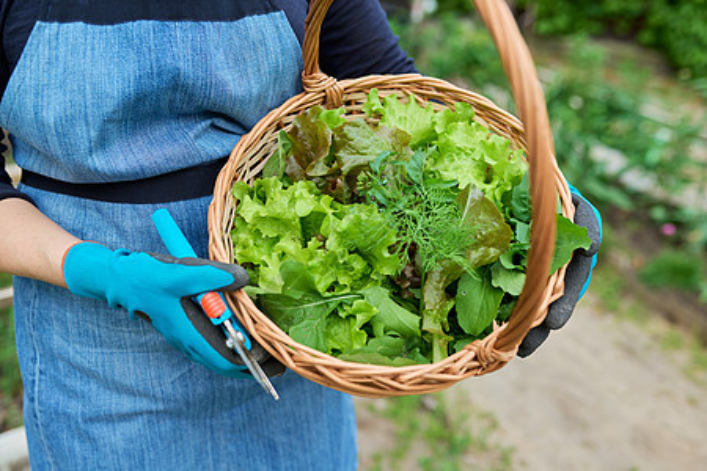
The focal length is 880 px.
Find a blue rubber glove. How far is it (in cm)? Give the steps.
Location: (164, 299)
Endpoints: (69, 248), (282, 368)
Size in the image = √((282 - 69)² + (368 - 248)²) = 244 px
Real size ≈ 20.8 cm
Distance = focal length · real size / size in the image = 880 · 20.8 / 244 = 75.0 cm
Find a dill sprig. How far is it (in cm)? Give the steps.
Location: (418, 211)
Endpoints: (377, 157), (468, 269)
Size in the image = √((468 - 377)² + (269 - 157)²) = 144 px
Real size ≈ 14.0 cm
Distance = focal length · real size / size in the image = 880 · 14.0 / 144 = 85.6 cm
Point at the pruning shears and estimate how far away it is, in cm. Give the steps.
Location: (212, 300)
Endpoints: (156, 211), (275, 399)
Size in the image = √((275 - 156)² + (399 - 211)²) = 222 px
Real size ≈ 18.8 cm
Distance = focal length · real size / size in the image = 880 · 18.8 / 222 = 74.5 cm
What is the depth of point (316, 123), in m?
0.871
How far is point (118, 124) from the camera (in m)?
0.806
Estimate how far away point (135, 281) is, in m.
0.754
